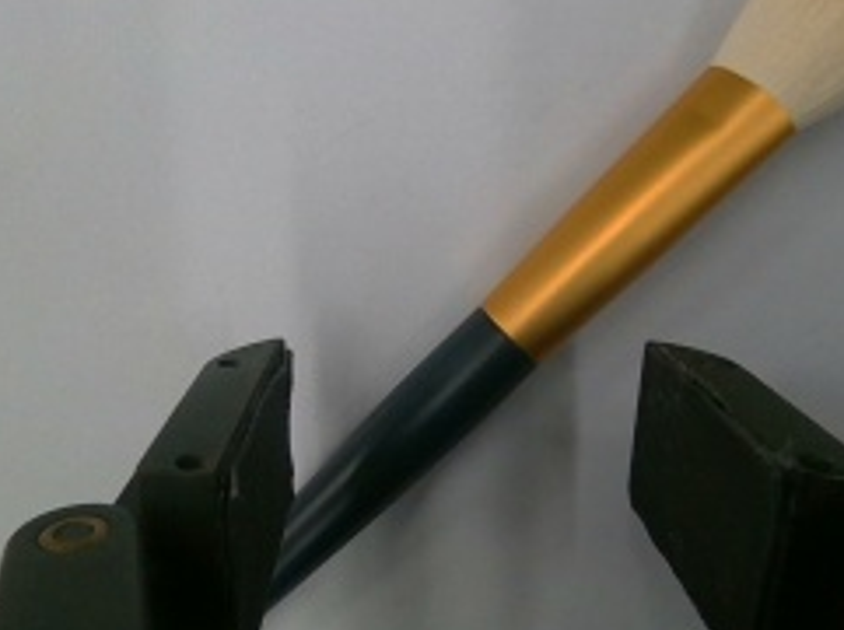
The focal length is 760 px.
**Question:** Should a person facing the camera turn right to look at the gold ferrule? Answer in JSON.
**Answer:** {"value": "no"}

**Question:** To drag the gold ferrule away from the centre of the photo, which way should it be pulled, right or left? Answer in JSON.
**Answer:** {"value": "right"}

